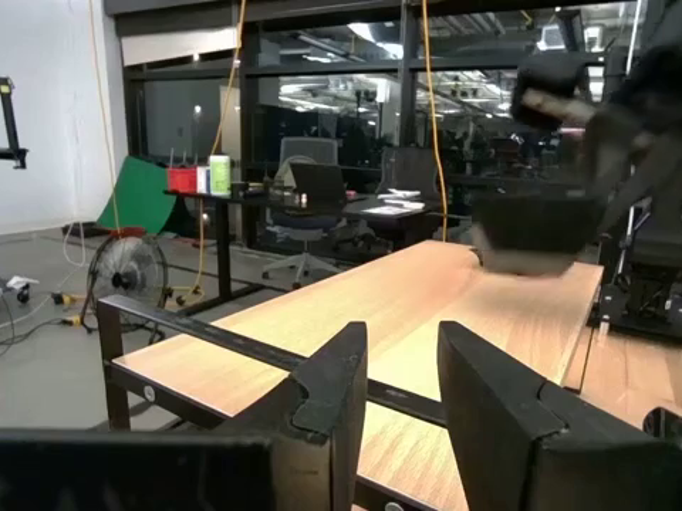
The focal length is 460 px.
Taking 5.3 m as the threshold, is the surface at (10, 372) beyond it from the camera? (Y/N)
Answer: N
Next: depth of the surface at (237, 222) minus depth of the surface at (183, 444).
Answer: approx. 3.83 m
how far the surface at (183, 444) from the surface at (588, 422)
Answer: approx. 0.05 m
Tell me the distance from the viewpoint to the surface at (103, 135).
Answer: approx. 4.46 m
depth from camera for the surface at (576, 27)
Answer: approx. 3.32 m
